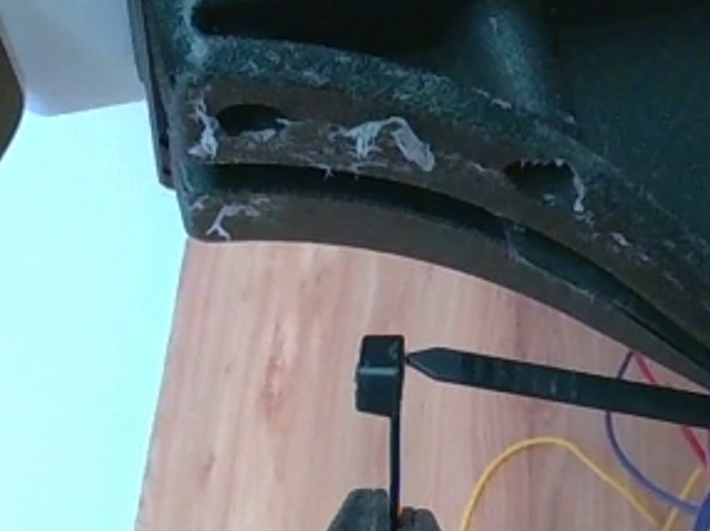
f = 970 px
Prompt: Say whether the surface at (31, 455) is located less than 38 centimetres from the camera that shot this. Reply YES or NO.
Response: NO

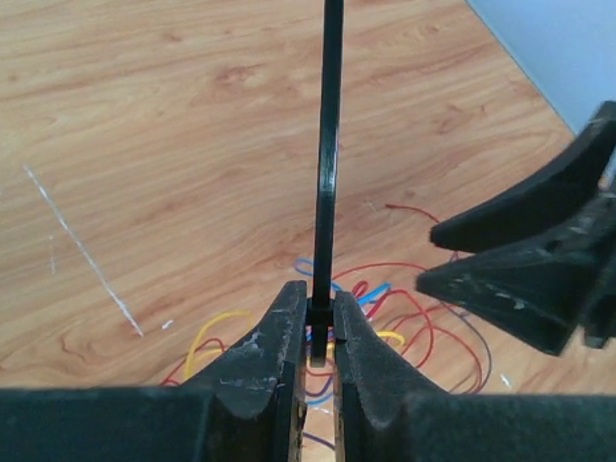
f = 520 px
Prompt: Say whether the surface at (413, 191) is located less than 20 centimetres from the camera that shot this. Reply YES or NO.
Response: NO

